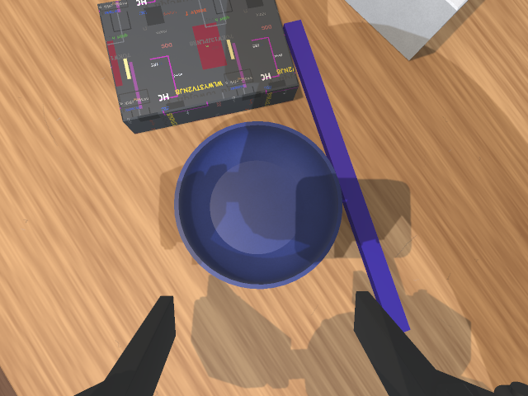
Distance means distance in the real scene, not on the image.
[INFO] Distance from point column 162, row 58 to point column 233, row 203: 0.083 m
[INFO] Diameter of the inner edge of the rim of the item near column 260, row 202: 0.077 m
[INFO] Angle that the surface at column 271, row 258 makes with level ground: 33°
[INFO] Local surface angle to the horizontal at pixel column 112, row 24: 0°
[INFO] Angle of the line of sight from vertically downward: 9°
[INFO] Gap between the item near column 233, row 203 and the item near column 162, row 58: 0.015 m
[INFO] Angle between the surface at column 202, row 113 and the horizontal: 90°
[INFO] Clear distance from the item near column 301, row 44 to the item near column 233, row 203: 0.012 m
